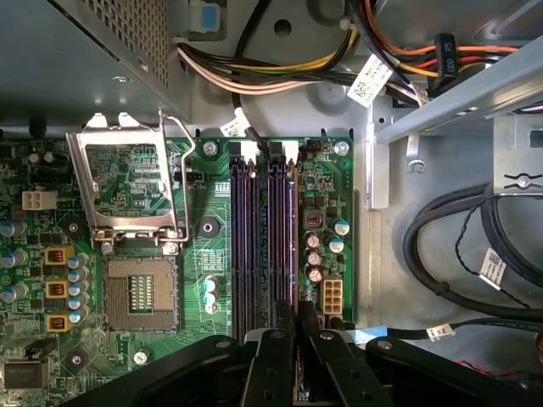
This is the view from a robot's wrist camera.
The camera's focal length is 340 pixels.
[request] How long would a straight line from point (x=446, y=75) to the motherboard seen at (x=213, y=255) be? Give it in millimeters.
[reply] Roughly 148 millimeters.
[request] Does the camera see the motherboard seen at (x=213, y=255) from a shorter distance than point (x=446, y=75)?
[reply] No.
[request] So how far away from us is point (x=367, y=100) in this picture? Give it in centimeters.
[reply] Close to 16.2 centimeters.
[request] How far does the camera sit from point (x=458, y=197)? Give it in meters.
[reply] The camera is 0.189 meters from point (x=458, y=197).
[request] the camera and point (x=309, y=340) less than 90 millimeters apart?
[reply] No.
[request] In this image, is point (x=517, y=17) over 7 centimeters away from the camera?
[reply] Yes.
